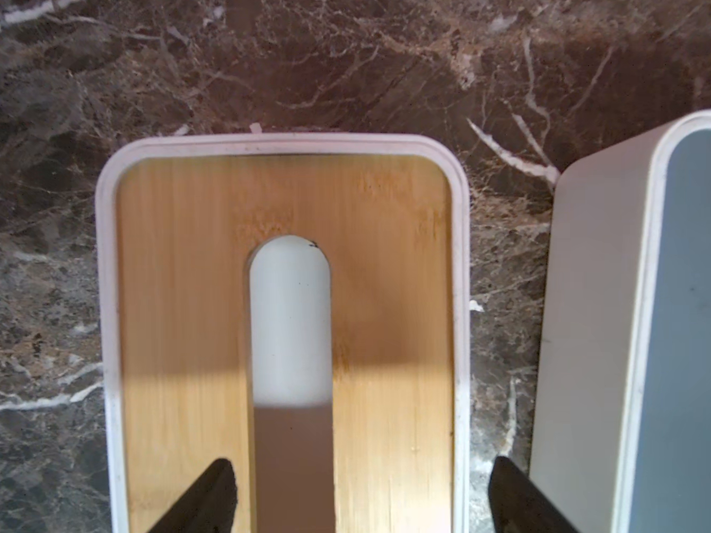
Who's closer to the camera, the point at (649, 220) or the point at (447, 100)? point at (649, 220)
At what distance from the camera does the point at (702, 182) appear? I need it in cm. 12.6
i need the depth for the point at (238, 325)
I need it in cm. 13.0
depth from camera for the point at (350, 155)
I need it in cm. 12.1
